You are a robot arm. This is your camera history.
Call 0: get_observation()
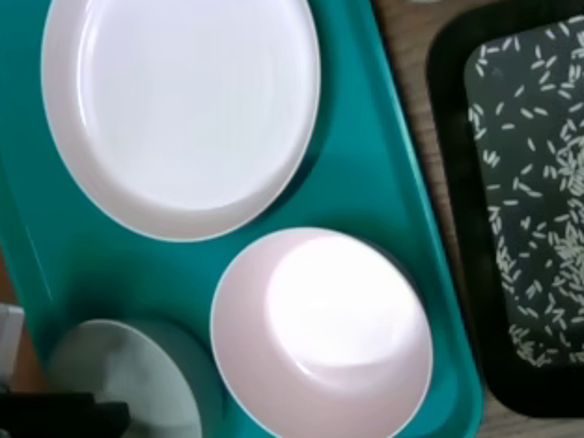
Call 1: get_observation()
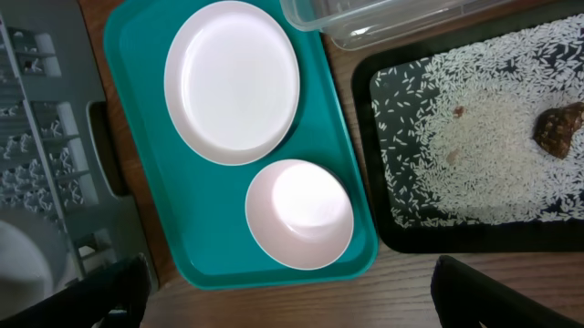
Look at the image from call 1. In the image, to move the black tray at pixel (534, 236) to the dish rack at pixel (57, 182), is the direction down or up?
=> up
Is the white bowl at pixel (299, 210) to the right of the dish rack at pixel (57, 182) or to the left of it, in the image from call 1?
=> right
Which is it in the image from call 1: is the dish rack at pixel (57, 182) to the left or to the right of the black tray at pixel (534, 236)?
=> left
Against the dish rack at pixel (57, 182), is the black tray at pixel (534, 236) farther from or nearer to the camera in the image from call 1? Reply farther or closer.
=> closer
